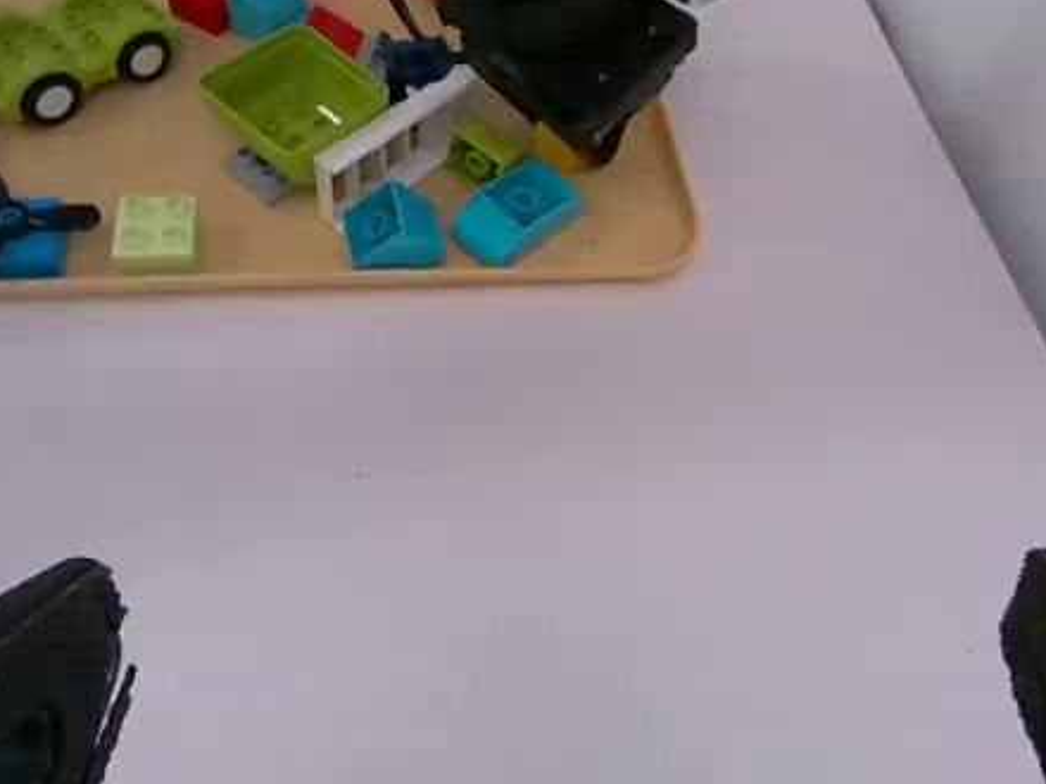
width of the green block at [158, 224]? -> 3.2 cm.
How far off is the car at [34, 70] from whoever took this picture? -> 42.6 cm.
